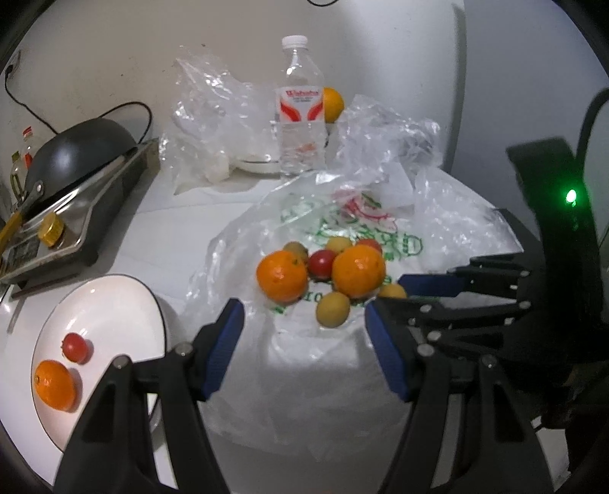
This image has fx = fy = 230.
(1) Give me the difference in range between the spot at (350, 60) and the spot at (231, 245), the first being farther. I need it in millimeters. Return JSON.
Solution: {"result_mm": 311}
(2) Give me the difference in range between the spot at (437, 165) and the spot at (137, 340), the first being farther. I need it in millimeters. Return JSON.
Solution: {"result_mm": 123}
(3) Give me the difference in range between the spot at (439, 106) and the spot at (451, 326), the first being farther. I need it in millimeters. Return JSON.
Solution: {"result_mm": 523}
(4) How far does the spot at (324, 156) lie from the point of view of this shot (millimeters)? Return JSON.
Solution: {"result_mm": 293}
